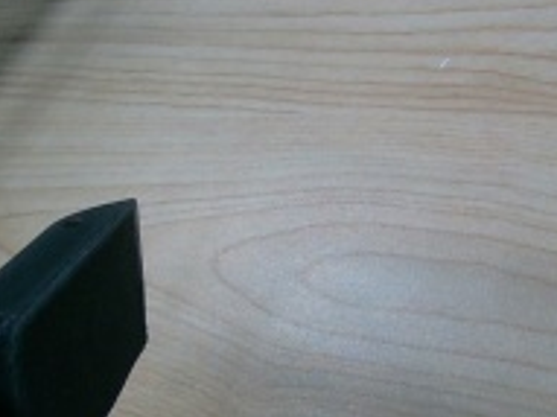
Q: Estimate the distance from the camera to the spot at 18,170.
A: The camera is 18.9 centimeters from the spot at 18,170.
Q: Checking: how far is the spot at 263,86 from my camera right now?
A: 17.3 centimeters.
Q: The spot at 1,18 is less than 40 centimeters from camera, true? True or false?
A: True.
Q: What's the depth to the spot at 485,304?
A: Maybe 11.6 centimeters.
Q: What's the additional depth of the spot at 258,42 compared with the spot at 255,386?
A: by 6.2 centimeters
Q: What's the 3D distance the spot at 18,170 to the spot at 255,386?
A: Just about 10.7 centimeters.
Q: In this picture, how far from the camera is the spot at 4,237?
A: 17.4 centimeters.
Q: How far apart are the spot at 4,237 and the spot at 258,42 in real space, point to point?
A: I'd say 8.8 centimeters.
